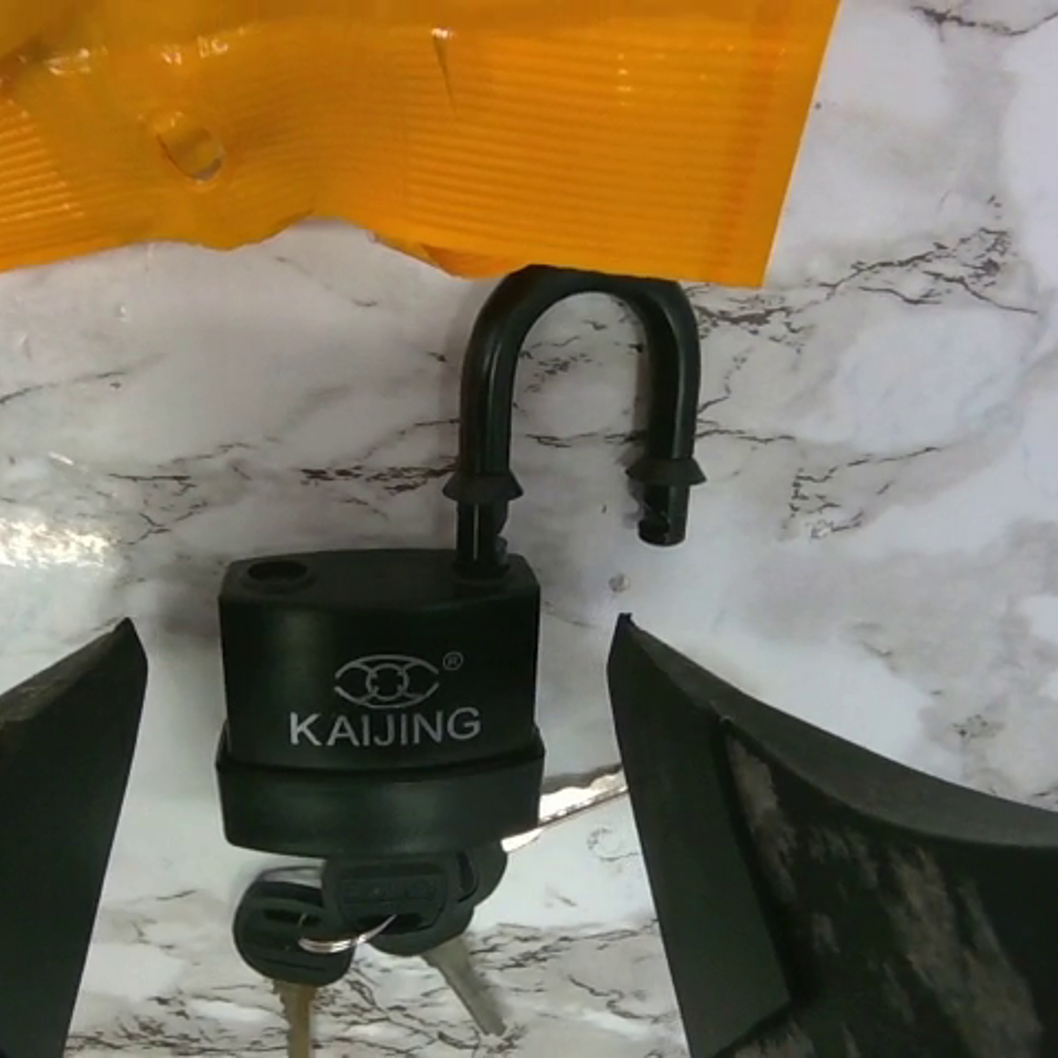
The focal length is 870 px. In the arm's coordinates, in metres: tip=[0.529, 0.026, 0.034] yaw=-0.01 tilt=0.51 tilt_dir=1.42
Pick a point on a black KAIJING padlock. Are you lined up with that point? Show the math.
Black KAIJING padlock: pixel (384, 697)
Spot straight below the gripper: (373, 648)
Offset right in the picture ≈ 0.001 m
Offset up in the picture ≈ -0.003 m
Picture right, in the arm's axes = (cos(yaw), sin(yaw)) = (cos(-0.01), sin(-0.01)) = (1.000, -0.010)
Picture up, in the arm's axes = (-sin(yaw), cos(yaw)) = (0.010, 1.000)
Move = offset right · picture right + offset up · picture up = 0.001 · (1.000, -0.010) + (-0.003) · (0.010, 1.000) = (0.001, -0.003) m
Goal = tip + move = (0.529, 0.026) + (0.001, -0.003) = (0.530, 0.023) m
Length of the move = √(0.001² + (-0.003)²) = 0.003 m
Lined up (within 0.02 m)? 0.003 < 0.02, so yes
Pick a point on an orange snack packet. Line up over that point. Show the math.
Orange snack packet: pixel (360, 109)
Spot straight below the gripper: (373, 648)
Offset right in the picture ≈ -0.001 m
Offset up in the picture ≈ 0.081 m
Picture right, in the arm's axes = (cos(yaw), sin(yaw)) = (cos(-0.01), sin(-0.01)) = (1.000, -0.010)
Picture up, in the arm's axes = (-sin(yaw), cos(yaw)) = (0.010, 1.000)
Move = offset right · picture right + offset up · picture up = -0.001 · (1.000, -0.010) + 0.081 · (0.010, 1.000) = (0.000, 0.081) m
Goal = tip + move = (0.529, 0.026) + (0.000, 0.081) = (0.529, 0.107) m
Length of the move = √(0.000² + 0.081²) = 0.081 m
Lined up to begin with (within 0.02 m)? 0.081 ≥ 0.02, so no
